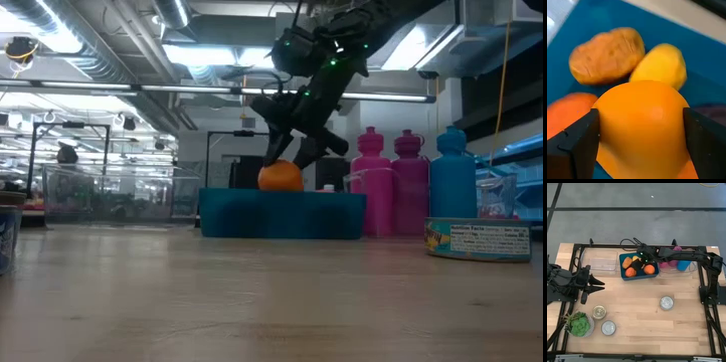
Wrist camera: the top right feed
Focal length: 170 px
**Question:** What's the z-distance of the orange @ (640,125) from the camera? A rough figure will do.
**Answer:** About 9 cm.

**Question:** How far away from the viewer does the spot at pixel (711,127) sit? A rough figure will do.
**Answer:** About 8 cm from the camera.

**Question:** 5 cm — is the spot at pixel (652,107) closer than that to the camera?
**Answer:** No.

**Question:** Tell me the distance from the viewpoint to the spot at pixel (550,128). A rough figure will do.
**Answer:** Its depth is about 16 cm.

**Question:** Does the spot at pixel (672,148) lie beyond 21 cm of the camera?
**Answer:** No.

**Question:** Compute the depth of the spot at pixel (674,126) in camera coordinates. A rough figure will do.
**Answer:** 9 cm from the camera.

